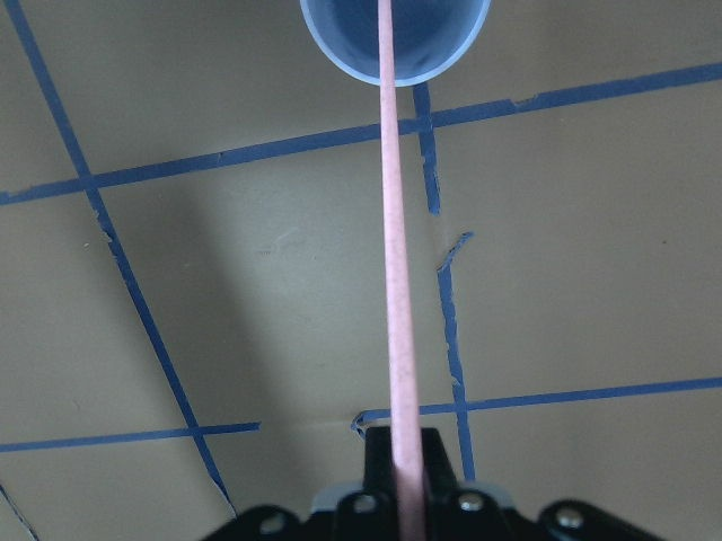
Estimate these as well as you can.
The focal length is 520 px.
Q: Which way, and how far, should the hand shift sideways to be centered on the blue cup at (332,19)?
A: Left 1.1 in.
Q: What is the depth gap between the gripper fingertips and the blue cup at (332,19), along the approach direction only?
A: Around 4.5 in.
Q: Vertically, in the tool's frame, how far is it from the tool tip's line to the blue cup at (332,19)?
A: Up 6.6 in.
